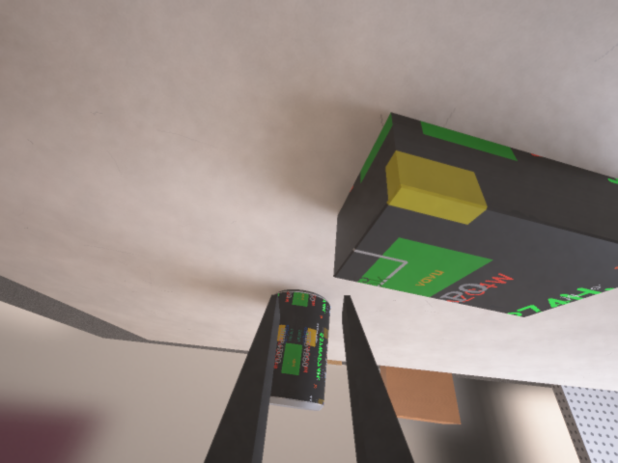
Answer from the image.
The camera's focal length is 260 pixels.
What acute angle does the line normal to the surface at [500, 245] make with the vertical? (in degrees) 0°
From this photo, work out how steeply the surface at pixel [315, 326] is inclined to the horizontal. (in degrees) 90°
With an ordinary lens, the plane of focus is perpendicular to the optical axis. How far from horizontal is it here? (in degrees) 54°
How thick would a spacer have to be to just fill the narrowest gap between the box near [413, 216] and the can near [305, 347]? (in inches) 5 inches
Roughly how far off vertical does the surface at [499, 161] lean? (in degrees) 0°
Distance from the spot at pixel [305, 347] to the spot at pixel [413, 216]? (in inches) 8 inches
